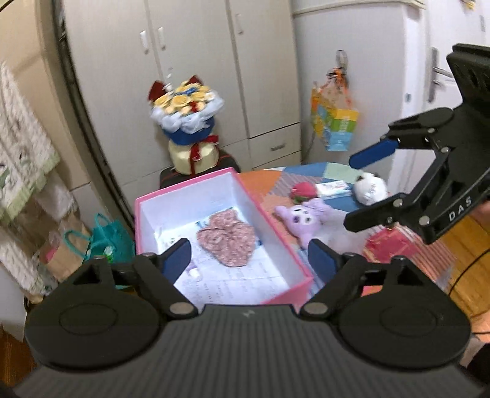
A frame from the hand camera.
Quick check: is the pink patterned soft cloth at pixel (226, 240) too wide for fingers that open to 5 cm?
A) No
B) Yes
B

Given the pink box at pixel (277, 232), is the white plush left or right of it in the image?
A) right
B) left
A

Camera-relative depth: does the flower bouquet move closer or farther to get to the pink box at pixel (277, 232)?
A) closer
B) farther
A

Which way along the image's horizontal axis does the white plush need to go to meet the pink patterned soft cloth at pixel (226, 240)? Select left or right.
A) right
B) left
B

